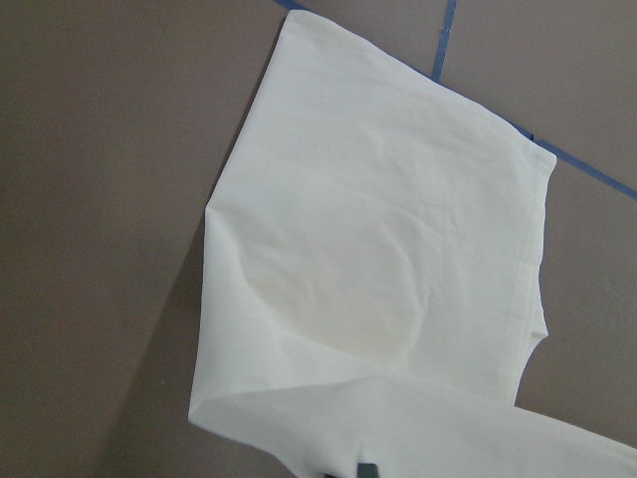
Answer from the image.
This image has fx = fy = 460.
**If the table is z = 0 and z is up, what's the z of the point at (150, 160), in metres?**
0.00 m

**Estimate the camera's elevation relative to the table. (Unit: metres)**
0.35 m

